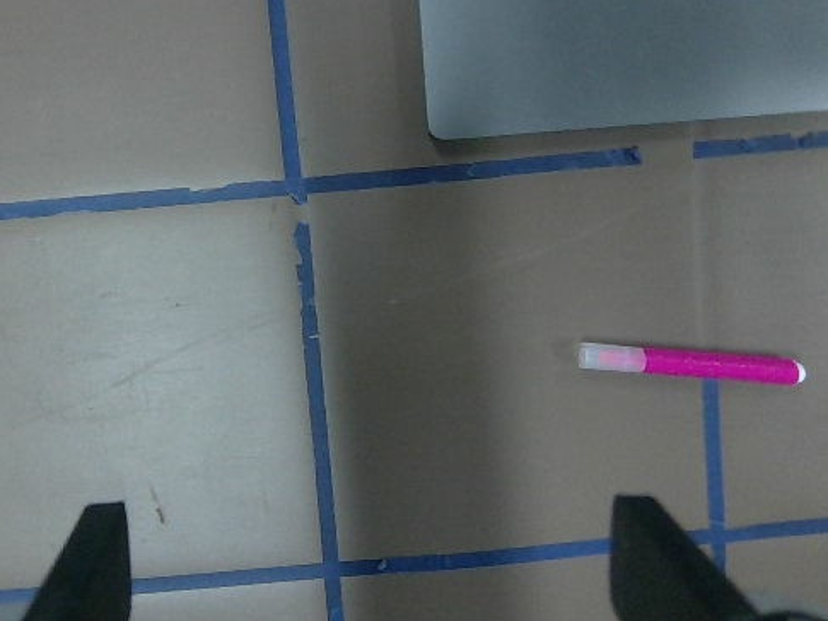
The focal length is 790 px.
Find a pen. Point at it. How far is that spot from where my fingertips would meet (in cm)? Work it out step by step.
Where the fingertips would meet: at (364, 517), depth ≈ 16.0 cm
Pen: at (692, 362), depth ≈ 47.7 cm
Ahead = object depth - fingertip depth = 47.7 - 16.0 = 31.7 cm
Right of the fingertips ≈ 22.2 cm
Down from the fingertips ≈ 2.0 cm
Distance = sqrt(ahead^2 + right^2 + down^2) = sqrt(31.7^2 + 22.2^2 + 2.0^2) = 38.8 cm
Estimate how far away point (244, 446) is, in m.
0.492
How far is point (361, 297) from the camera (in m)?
0.483
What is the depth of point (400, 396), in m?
0.489
